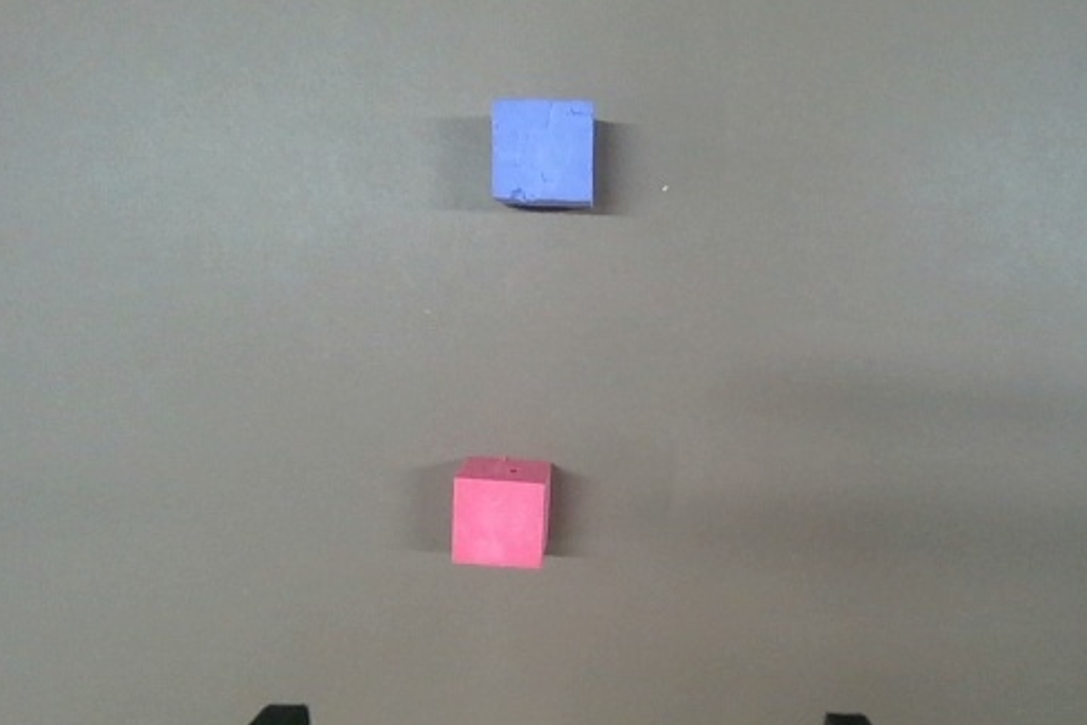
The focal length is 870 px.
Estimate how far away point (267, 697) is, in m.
0.656
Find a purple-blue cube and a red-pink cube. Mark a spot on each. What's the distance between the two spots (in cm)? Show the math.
Purple-blue cube: pixel (544, 155), depth: about 52.9 cm
Red-pink cube: pixel (504, 511), depth: about 57.2 cm
Offset in the image plane: about 22.3 cm
Depth offset = 57.2 - 52.9 = 4.3 cm
Distance = sqrt(offset in the image plane^2 + depth offset^2) = sqrt(22.3^2 + 4.3^2) = 22.7 cm
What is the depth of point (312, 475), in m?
0.623
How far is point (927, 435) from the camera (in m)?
0.627
